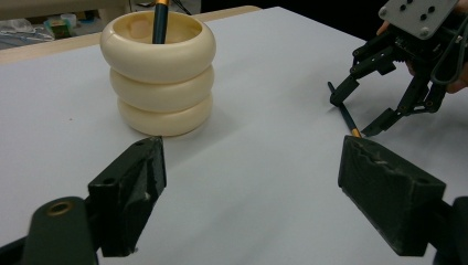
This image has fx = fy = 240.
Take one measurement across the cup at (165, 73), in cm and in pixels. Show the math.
Actual size ~ 9.5 cm
Edge pixels: (109, 73), (213, 73)
Apparent size = 213 - 109 = 104 px
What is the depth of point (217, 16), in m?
0.586
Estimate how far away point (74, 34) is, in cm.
181.3
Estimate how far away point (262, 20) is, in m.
0.546
